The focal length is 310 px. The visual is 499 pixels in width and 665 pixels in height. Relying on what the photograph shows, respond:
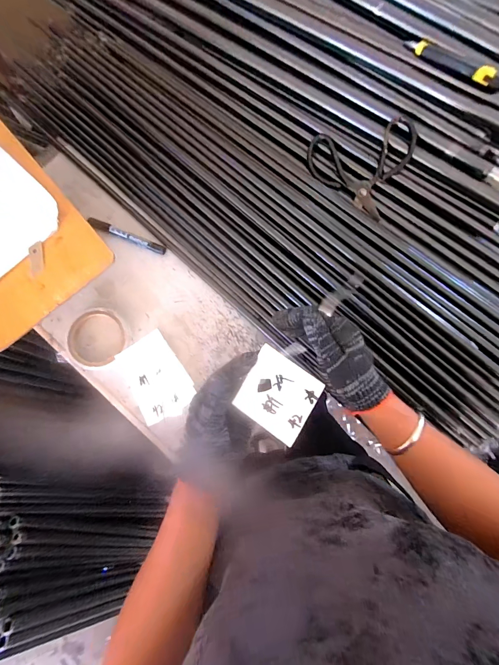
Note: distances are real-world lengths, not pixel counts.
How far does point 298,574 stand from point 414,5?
773 millimetres

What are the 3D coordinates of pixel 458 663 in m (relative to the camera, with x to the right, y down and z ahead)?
(0.112, 0.177, 0.167)

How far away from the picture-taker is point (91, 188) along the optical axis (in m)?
0.55

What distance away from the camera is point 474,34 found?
18.93 inches

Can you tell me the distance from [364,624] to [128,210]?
591 millimetres

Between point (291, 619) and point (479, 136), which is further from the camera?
point (479, 136)

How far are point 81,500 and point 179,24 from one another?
92.6 centimetres

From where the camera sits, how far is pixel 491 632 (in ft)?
0.57

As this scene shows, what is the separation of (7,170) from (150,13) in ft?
1.34

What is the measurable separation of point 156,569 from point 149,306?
35.3 centimetres

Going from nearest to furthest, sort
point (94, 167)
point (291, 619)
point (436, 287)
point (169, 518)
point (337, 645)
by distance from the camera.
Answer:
point (337, 645) → point (291, 619) → point (169, 518) → point (436, 287) → point (94, 167)

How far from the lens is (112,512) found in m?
0.68

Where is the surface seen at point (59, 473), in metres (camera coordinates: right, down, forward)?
(-0.379, 0.280, 0.623)

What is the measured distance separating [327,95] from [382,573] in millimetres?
648

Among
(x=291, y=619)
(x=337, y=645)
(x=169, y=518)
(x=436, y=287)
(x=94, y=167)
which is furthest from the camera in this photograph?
(x=94, y=167)

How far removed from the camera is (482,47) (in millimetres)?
476

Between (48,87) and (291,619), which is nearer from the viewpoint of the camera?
(291,619)

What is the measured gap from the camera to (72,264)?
411mm

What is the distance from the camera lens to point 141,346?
0.50 metres

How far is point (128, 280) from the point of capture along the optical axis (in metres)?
0.52

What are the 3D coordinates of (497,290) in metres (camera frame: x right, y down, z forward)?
(0.402, -0.068, 0.509)

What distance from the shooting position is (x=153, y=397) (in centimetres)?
49.1

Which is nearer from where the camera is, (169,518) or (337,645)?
(337,645)
